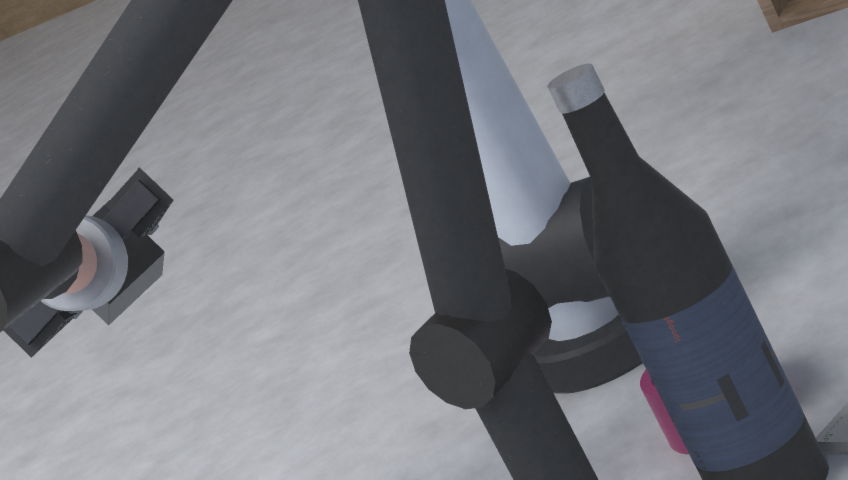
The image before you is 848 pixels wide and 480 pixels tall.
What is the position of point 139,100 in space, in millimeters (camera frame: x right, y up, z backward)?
(-158, 78, -1167)

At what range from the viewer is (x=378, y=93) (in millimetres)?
2874

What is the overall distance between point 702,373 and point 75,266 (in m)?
0.383

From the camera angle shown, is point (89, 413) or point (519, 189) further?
point (89, 413)

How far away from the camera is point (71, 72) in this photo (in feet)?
14.538

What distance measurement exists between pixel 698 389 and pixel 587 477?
0.087m

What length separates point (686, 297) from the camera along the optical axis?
1.254 m

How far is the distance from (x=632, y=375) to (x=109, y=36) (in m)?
0.587

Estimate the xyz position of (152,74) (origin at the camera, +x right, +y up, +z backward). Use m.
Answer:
(-0.150, 0.091, -1.159)

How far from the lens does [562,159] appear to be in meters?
2.189

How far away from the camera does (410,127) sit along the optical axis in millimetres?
1180

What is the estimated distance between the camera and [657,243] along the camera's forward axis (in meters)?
1.246

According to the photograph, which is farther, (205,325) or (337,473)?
(205,325)

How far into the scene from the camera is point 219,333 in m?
2.214

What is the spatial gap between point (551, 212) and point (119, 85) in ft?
1.668

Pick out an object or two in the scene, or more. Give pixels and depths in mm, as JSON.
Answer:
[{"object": "bottle", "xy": [685, 306], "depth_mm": 1255}]

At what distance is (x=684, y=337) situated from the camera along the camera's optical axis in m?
1.262
